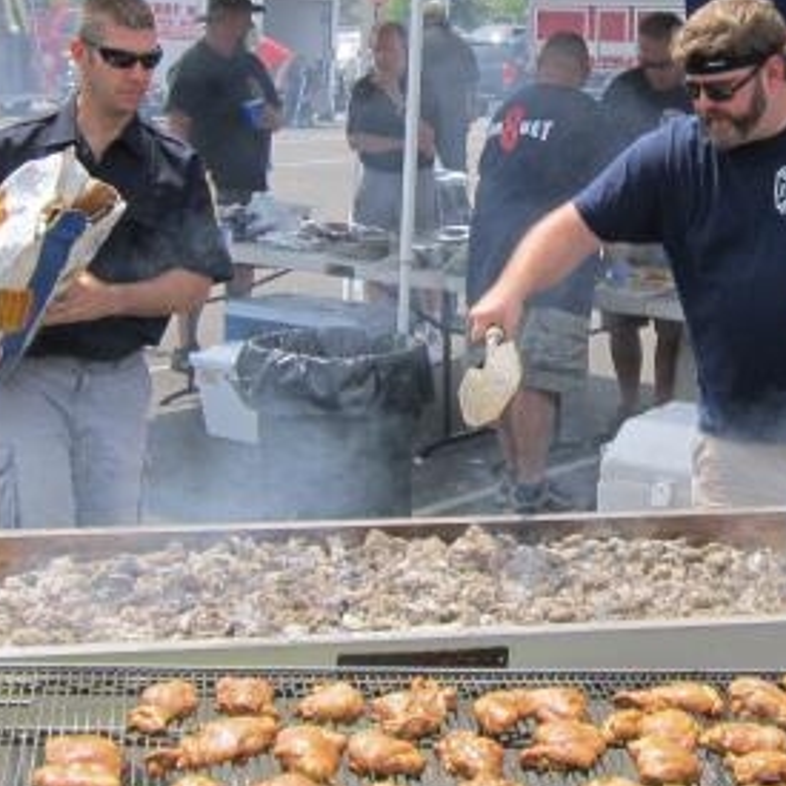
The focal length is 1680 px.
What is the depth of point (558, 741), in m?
3.074
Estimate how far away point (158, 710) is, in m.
3.140
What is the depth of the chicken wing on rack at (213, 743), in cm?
302.0
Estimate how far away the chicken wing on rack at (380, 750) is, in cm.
297.9
